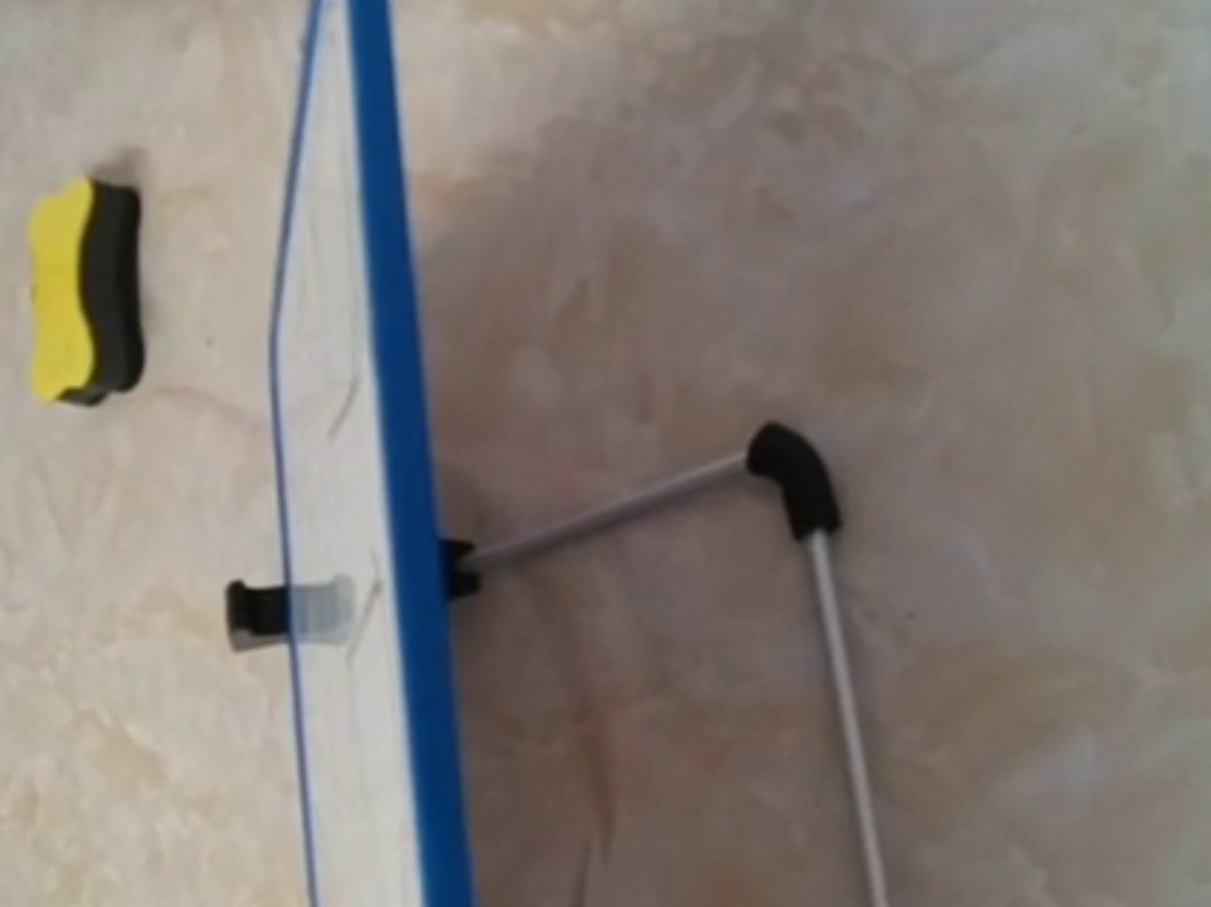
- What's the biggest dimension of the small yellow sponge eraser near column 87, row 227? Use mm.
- 73 mm
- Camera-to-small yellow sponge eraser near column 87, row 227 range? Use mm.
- 449 mm
